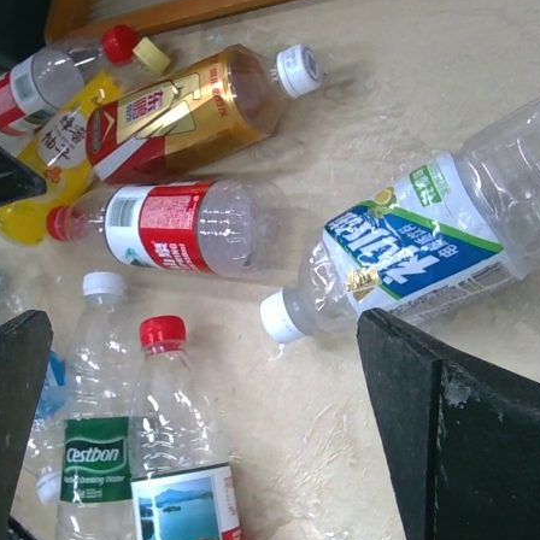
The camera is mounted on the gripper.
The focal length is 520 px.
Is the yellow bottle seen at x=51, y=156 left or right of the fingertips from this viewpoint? left
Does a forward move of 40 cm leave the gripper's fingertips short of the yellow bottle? no
